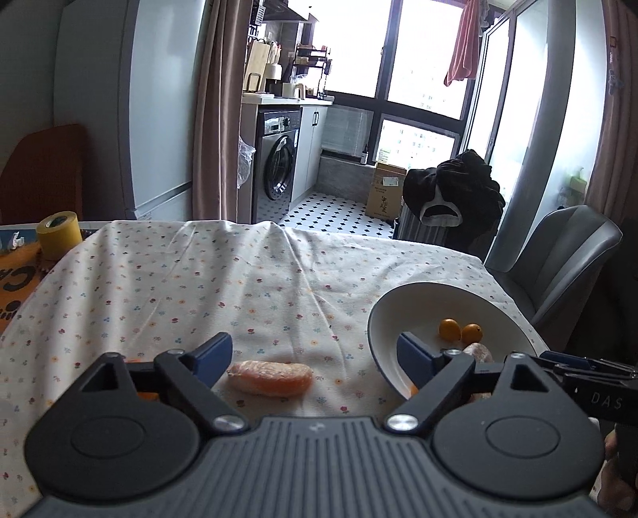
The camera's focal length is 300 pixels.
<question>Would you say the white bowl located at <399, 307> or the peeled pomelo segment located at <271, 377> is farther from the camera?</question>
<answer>white bowl</answer>
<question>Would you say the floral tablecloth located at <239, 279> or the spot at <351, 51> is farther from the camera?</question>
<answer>spot at <351, 51></answer>
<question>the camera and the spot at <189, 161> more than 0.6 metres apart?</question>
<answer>Yes</answer>
